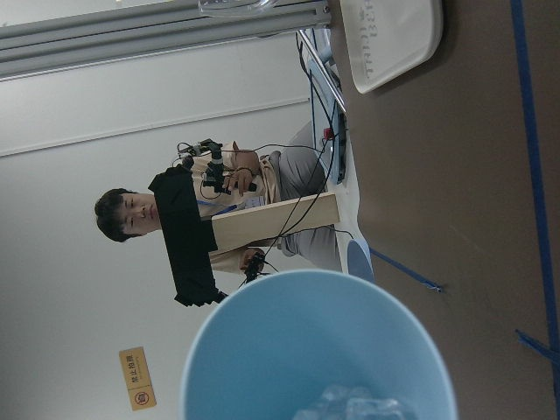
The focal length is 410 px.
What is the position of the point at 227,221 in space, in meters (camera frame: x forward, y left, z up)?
(1.253, 0.164, -0.029)

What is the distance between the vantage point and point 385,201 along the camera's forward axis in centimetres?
56.4

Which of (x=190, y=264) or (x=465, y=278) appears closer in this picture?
(x=465, y=278)

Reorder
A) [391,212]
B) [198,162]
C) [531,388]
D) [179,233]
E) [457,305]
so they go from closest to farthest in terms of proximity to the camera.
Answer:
[531,388], [457,305], [391,212], [179,233], [198,162]

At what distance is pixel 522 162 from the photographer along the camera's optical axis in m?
0.28

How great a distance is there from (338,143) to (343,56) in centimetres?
43.0

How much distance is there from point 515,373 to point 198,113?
7.800 feet

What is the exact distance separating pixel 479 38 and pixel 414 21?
3.83 inches

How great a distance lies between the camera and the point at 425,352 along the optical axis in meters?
0.17

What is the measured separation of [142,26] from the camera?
22.58 inches

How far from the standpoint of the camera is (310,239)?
1.59 meters

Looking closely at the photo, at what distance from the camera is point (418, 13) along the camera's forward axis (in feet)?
1.22

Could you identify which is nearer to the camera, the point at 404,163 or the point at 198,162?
the point at 404,163

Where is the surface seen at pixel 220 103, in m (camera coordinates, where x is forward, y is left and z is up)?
(2.499, 0.371, 0.668)

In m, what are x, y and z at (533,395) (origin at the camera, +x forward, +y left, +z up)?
(0.327, -0.204, -0.148)

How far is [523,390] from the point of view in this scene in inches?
13.31

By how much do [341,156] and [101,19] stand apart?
65.0 cm

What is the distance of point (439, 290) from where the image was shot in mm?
453

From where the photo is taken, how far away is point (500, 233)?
0.33 metres

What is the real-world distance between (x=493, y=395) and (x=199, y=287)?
0.99 m

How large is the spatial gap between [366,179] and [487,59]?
1.095ft

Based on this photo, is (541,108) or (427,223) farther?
(427,223)

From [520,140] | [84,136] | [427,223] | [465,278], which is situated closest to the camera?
[520,140]
